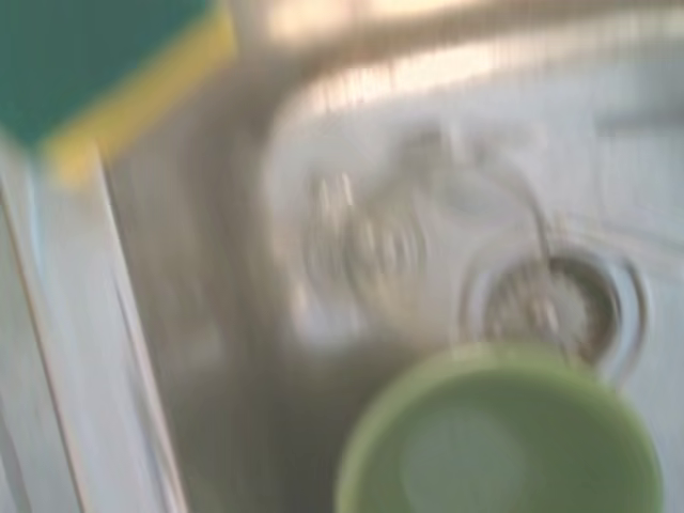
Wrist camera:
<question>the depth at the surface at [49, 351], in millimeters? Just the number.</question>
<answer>374</answer>
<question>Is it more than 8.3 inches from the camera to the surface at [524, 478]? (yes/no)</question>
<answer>Yes.</answer>
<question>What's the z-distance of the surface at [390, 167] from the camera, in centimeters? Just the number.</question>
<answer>38.6</answer>
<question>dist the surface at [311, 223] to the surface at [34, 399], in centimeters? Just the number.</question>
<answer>19.2</answer>
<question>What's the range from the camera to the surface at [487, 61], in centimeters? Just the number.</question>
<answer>37.8</answer>
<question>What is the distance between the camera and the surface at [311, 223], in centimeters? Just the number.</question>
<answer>38.5</answer>
